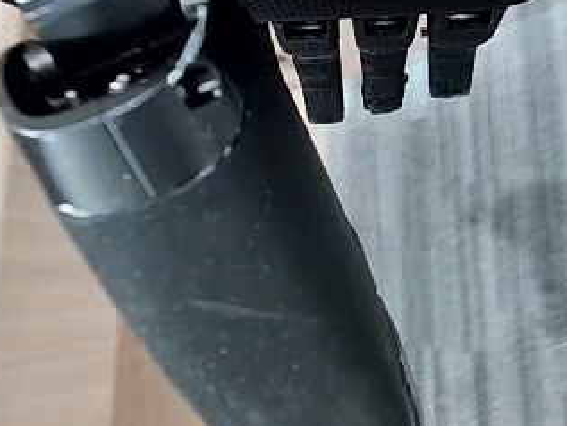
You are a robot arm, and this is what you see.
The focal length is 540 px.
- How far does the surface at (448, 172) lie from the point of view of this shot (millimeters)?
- 662mm
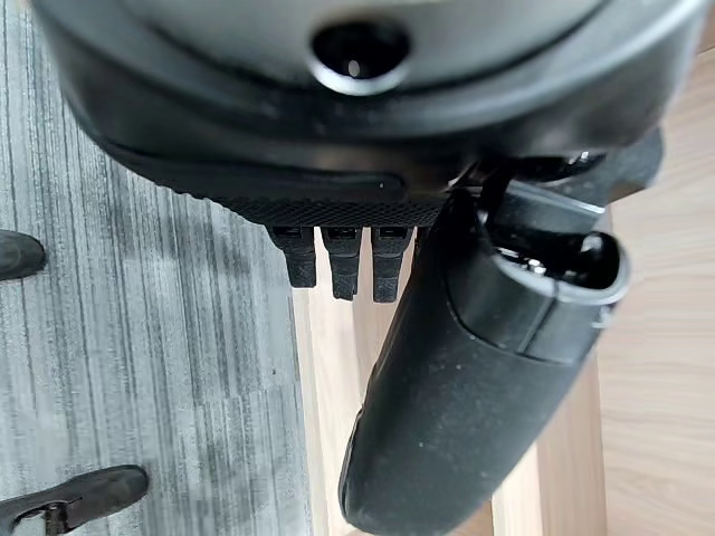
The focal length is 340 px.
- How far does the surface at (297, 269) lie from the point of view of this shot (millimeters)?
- 167mm
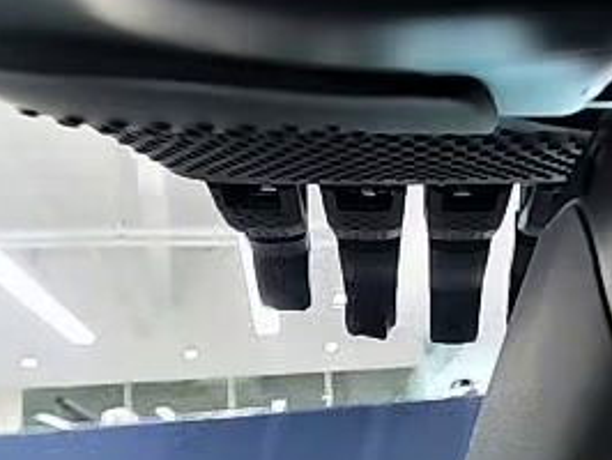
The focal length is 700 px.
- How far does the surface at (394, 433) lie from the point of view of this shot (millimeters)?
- 158mm
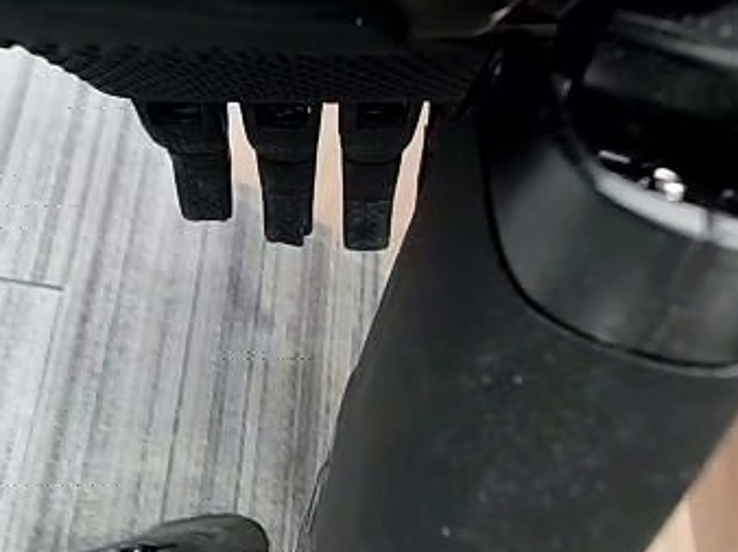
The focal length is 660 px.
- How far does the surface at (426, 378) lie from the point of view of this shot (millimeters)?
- 64mm
